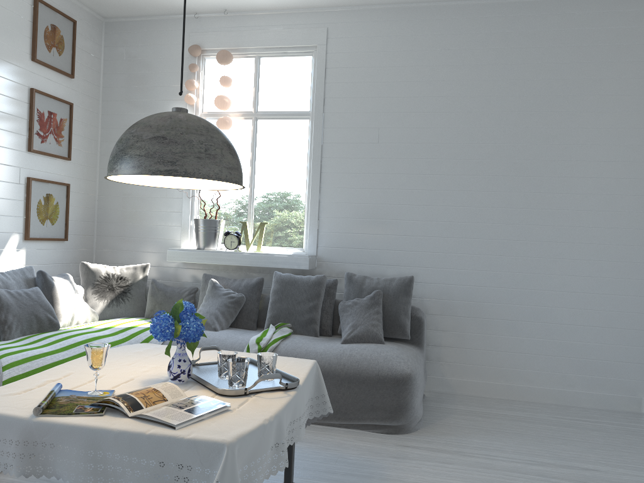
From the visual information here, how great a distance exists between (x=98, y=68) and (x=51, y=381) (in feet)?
15.2

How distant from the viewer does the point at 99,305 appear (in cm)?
523

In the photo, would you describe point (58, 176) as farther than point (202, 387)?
Yes

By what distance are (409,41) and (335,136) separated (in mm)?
1140

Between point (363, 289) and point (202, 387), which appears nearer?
point (202, 387)

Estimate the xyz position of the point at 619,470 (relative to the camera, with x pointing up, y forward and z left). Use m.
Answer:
(-1.39, 3.54, -1.88)

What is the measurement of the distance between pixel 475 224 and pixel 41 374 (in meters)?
3.92

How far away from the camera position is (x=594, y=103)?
16.4ft

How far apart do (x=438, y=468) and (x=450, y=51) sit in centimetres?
374

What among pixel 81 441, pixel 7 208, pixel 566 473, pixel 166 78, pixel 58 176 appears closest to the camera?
pixel 81 441

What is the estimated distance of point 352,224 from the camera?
549cm

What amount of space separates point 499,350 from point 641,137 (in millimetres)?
2266

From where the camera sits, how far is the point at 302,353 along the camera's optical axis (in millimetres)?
4320

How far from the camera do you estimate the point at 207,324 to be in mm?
4853

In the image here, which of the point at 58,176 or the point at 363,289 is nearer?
the point at 363,289

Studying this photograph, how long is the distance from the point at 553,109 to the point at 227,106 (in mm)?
3117

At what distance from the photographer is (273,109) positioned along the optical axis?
5.74 metres

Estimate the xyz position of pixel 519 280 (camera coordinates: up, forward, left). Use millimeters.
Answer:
(-269, 5144, -1825)

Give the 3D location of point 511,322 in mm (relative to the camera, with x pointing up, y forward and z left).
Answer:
(-654, 5163, -1755)

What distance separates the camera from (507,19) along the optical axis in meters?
5.15

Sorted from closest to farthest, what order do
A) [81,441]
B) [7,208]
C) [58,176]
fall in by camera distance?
[81,441], [7,208], [58,176]

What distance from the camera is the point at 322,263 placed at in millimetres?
5565

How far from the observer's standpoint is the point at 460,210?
5.26 metres
